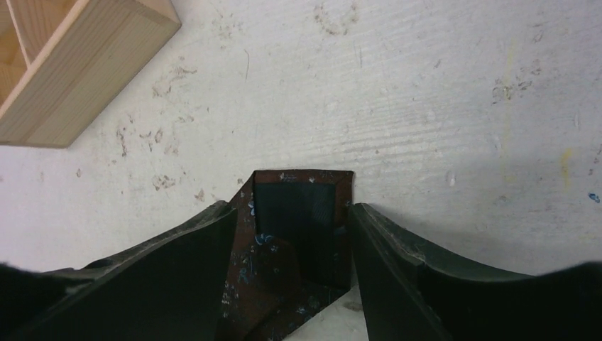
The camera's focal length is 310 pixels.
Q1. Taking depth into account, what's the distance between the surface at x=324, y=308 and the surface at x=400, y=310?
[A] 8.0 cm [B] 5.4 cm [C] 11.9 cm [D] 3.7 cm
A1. [A] 8.0 cm

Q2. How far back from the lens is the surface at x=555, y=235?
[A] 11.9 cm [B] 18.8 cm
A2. [A] 11.9 cm

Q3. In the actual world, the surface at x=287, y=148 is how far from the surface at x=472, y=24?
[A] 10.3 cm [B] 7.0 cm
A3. [A] 10.3 cm

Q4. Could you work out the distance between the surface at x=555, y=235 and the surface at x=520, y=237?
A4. 1.1 cm

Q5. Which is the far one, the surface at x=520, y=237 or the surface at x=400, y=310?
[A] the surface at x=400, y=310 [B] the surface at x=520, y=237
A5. [B] the surface at x=520, y=237

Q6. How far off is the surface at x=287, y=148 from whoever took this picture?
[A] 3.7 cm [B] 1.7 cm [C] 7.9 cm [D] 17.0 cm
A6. [D] 17.0 cm

